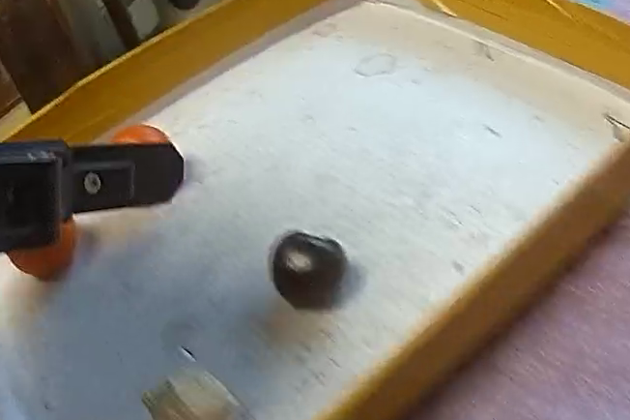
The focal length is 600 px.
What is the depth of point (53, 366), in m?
0.21
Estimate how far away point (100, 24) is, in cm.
175.8
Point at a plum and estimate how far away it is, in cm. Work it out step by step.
Location: (310, 269)
Edge pixels: (269, 261), (343, 280)
Size in pixels = sqrt((343 - 269)**2 + (280 - 261)**2) = 76 px
True size ~ 2.7 cm
Depth = focal length * true size / size in pixels = 600 * 2.7 / 76 = 21.3 cm
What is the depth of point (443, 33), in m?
0.32
